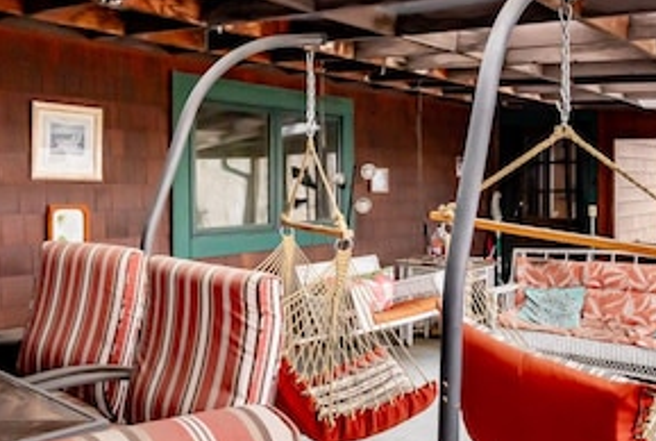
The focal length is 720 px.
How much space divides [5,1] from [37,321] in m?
1.60

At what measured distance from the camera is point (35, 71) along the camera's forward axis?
3.91 meters

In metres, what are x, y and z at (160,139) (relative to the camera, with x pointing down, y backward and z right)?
(-0.53, -4.64, -1.11)

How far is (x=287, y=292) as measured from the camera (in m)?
3.39

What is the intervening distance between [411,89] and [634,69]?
6.58 ft

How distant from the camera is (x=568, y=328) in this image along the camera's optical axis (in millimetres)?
5710

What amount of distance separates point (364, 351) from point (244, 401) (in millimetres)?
1297

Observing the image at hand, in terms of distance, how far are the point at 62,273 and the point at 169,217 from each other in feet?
5.64

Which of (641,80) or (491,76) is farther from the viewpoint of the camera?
(641,80)

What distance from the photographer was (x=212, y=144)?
506 centimetres

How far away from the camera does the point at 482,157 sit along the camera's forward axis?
2084 millimetres

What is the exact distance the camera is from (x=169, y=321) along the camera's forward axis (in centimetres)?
244

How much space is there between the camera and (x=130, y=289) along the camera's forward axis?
8.97 ft

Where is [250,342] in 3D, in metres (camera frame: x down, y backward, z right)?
(0.36, -2.17, -0.24)

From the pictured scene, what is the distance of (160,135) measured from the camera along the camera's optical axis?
183 inches

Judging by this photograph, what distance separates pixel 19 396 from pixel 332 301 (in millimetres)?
1587

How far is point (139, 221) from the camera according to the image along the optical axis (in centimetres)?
454

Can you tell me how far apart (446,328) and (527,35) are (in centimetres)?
283

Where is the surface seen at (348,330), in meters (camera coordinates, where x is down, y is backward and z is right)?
(0.48, -3.27, 0.08)

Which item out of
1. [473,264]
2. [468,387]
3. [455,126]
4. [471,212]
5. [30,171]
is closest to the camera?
[471,212]

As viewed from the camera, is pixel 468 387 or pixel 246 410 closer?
pixel 246 410

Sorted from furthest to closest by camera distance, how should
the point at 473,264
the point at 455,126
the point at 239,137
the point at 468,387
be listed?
the point at 455,126 > the point at 473,264 > the point at 239,137 > the point at 468,387

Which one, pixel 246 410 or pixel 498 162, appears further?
pixel 498 162
